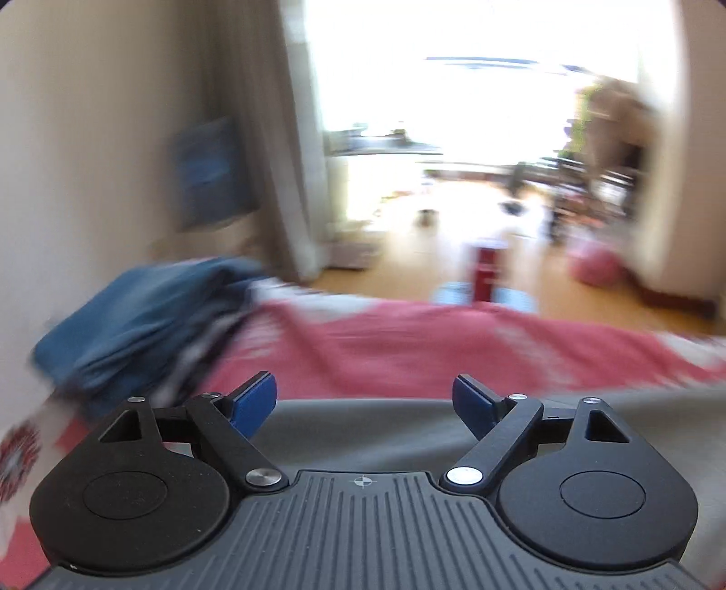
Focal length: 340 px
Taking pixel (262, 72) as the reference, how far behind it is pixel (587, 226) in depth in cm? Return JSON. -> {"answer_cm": 43.7}
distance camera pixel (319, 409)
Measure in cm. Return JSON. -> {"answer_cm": 23.8}
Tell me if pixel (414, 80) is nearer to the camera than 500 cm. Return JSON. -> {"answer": true}
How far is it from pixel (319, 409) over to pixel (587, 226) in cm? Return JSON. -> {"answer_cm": 171.3}
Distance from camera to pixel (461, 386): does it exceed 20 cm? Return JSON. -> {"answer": false}
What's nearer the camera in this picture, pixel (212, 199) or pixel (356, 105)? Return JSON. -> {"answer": "pixel (212, 199)"}
